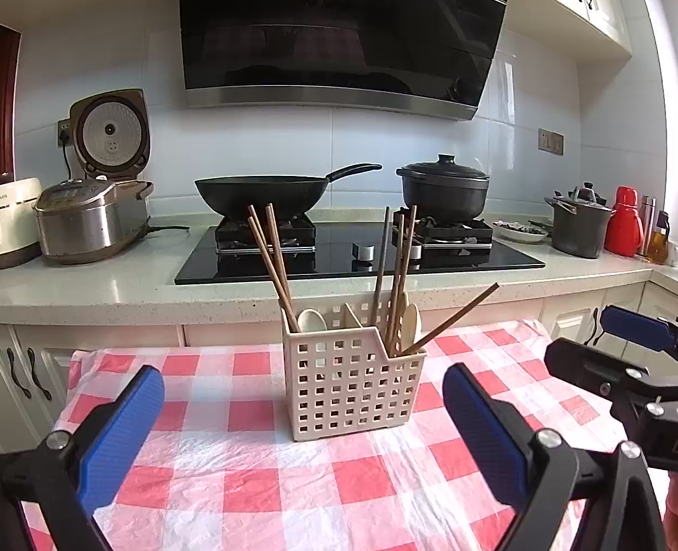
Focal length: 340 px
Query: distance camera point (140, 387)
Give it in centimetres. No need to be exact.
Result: Somewhere near 9 centimetres.
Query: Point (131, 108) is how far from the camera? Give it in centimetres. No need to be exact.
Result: 73 centimetres, roughly.
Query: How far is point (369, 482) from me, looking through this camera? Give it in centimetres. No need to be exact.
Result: Looks like 30 centimetres.
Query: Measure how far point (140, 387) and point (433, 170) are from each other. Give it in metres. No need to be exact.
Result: Best guess: 0.79 metres.
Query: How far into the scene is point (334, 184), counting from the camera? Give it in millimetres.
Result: Estimated at 1074 millimetres.
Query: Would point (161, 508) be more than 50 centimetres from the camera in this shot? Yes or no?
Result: no
